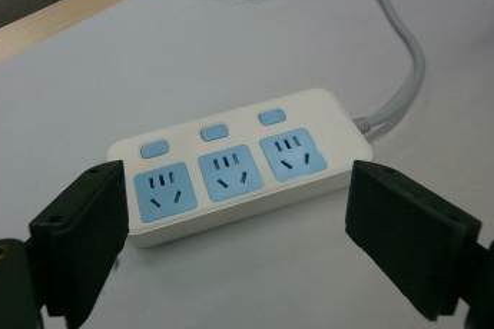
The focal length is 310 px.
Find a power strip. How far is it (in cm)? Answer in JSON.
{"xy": [226, 166], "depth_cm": 19.9}
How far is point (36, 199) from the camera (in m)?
0.226
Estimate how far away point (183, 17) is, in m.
0.339
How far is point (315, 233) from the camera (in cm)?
20.3
